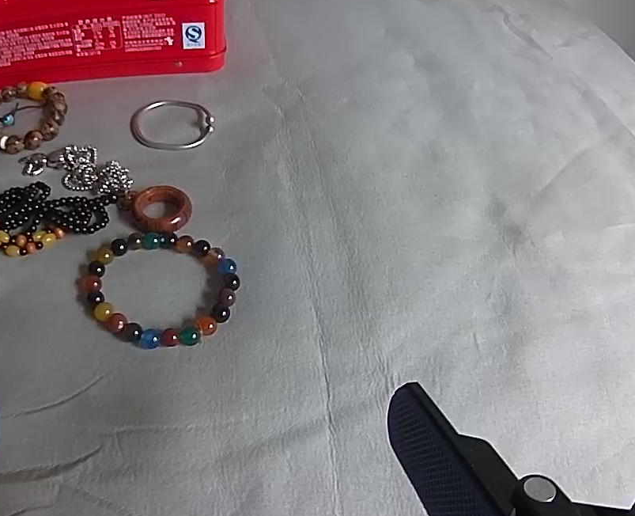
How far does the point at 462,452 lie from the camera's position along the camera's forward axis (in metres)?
0.084

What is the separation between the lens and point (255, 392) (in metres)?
0.180

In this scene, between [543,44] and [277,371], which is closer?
[277,371]

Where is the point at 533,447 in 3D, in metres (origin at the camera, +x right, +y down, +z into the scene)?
(0.097, 0.078, 0.183)

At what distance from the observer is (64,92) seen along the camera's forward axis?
29.1 cm

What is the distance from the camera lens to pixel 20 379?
0.161m

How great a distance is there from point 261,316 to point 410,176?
13.1 cm

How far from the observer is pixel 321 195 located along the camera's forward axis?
25.6 centimetres

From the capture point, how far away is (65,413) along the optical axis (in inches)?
6.20

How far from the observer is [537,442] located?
0.186 meters

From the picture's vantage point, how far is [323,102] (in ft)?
1.035

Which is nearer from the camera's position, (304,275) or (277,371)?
(277,371)

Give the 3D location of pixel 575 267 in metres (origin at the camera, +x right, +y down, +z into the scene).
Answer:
(0.153, 0.006, 0.256)

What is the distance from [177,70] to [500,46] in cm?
33.3

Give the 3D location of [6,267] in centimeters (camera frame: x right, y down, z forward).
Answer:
(-14.4, 0.5, 19.3)

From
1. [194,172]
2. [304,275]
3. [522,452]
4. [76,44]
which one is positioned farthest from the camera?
[76,44]

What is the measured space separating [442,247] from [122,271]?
0.158 meters

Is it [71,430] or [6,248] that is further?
[6,248]

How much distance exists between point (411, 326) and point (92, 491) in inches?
5.73

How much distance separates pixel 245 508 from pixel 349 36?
14.81 inches

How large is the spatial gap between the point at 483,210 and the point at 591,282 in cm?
7.9

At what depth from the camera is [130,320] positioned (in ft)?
0.622

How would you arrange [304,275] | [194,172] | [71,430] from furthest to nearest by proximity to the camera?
[194,172] → [304,275] → [71,430]
